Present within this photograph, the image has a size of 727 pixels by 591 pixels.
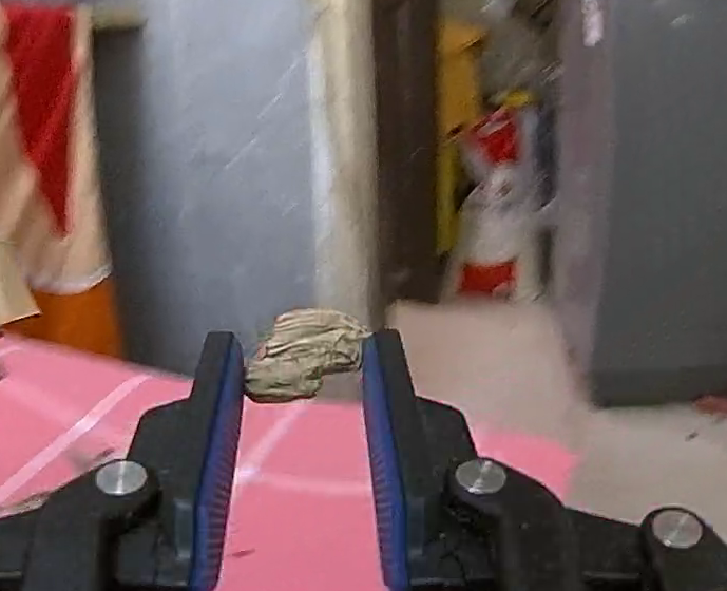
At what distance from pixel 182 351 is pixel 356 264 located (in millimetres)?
270

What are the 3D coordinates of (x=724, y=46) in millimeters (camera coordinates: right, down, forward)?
(588, -366, 864)

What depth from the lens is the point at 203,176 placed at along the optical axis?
734 millimetres

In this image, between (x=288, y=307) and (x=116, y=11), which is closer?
(x=116, y=11)

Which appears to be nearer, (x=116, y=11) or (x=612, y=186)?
(x=116, y=11)

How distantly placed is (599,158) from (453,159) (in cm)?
58.2

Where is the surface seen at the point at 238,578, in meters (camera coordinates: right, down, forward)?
(-0.048, 0.119, 0.248)

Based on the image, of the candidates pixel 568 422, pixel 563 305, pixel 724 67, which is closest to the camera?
pixel 724 67

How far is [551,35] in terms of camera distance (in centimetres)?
144.9

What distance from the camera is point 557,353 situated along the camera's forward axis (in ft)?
4.530

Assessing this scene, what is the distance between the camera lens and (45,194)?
551mm

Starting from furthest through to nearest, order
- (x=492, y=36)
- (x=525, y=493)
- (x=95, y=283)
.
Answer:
(x=492, y=36) > (x=95, y=283) > (x=525, y=493)

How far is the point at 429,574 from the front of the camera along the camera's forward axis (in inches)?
2.91

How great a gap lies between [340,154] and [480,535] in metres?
0.651

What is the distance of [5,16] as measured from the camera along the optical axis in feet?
1.472

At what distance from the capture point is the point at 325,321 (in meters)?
0.130

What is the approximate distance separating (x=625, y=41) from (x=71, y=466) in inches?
36.74

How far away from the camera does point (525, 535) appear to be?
0.242 ft

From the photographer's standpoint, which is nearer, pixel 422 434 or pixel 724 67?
pixel 422 434

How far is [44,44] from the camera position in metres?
0.501

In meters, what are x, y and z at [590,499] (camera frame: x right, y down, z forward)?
(0.360, 0.331, 0.952)

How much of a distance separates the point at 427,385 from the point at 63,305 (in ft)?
2.741

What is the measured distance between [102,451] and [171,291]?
49.7 centimetres
